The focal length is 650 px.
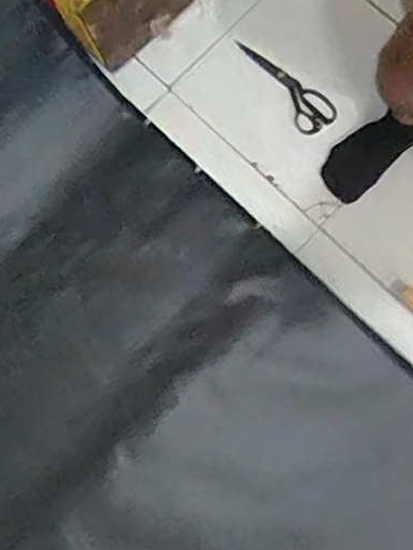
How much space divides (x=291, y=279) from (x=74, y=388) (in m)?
0.428

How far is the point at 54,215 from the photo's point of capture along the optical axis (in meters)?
1.208

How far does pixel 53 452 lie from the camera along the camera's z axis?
1.162 m

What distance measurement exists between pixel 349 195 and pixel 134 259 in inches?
16.09

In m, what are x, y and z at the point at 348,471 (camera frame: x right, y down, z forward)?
(0.247, 0.340, 1.151)

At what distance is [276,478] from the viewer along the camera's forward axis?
1160mm

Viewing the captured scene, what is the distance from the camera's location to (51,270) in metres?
1.190

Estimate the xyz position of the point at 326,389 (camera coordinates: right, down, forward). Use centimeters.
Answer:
(21.3, 20.3, 116.6)

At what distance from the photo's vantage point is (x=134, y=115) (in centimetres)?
122.9

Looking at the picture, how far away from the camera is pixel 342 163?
1.185 meters

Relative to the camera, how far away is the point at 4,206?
118.8 cm

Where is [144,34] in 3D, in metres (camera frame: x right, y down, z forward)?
(-0.120, -0.463, 1.230)

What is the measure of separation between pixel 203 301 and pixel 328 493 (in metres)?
0.395

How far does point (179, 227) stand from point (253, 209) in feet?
0.457

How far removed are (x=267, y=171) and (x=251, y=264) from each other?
178 mm

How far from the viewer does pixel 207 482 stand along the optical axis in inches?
45.66

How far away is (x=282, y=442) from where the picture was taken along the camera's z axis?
1164mm
